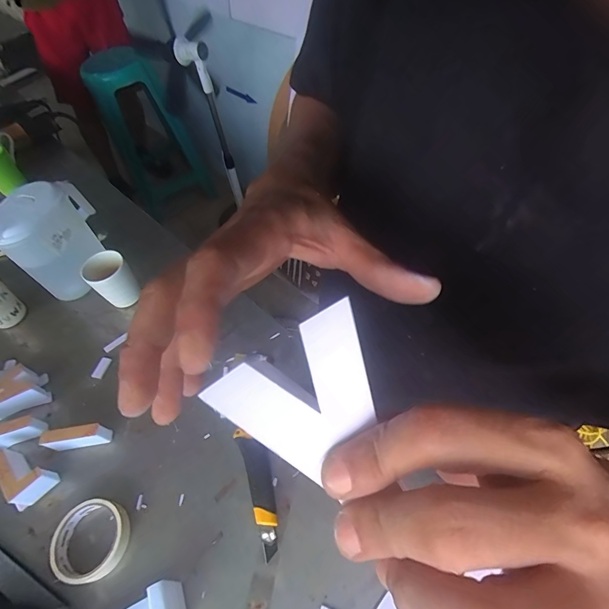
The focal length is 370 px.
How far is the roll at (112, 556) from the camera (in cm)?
47.2
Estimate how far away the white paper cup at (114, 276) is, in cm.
66.9
